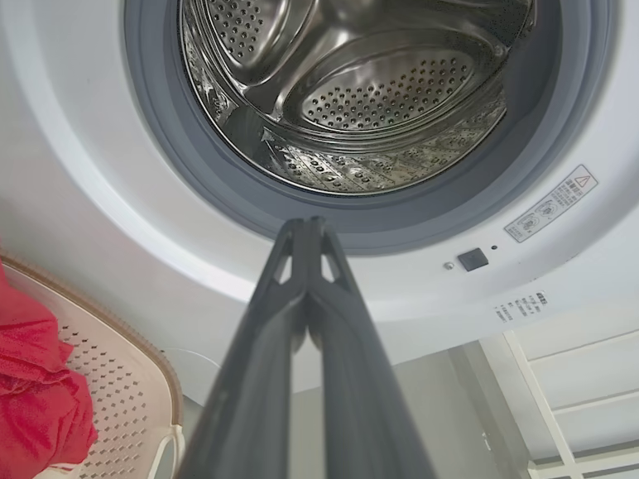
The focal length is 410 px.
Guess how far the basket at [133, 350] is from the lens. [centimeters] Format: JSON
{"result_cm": 45.2}
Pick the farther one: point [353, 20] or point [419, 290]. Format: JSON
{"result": "point [353, 20]"}
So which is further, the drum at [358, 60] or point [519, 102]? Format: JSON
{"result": "drum at [358, 60]"}
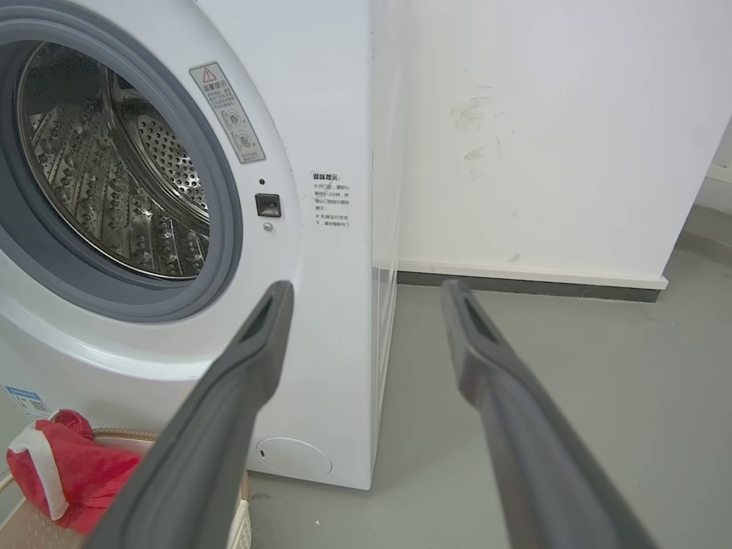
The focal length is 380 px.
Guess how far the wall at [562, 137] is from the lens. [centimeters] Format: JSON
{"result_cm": 81.2}
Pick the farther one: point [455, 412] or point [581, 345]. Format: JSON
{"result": "point [581, 345]"}
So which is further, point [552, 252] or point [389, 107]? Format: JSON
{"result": "point [552, 252]"}
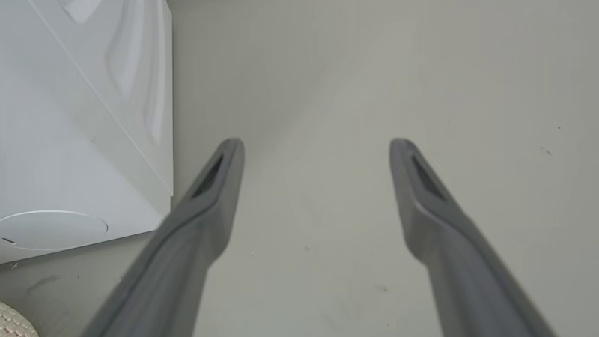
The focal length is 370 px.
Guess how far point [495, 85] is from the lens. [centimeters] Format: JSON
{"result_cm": 60.3}
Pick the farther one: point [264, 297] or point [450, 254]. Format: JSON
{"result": "point [264, 297]"}
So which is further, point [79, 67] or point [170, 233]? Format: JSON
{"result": "point [79, 67]"}
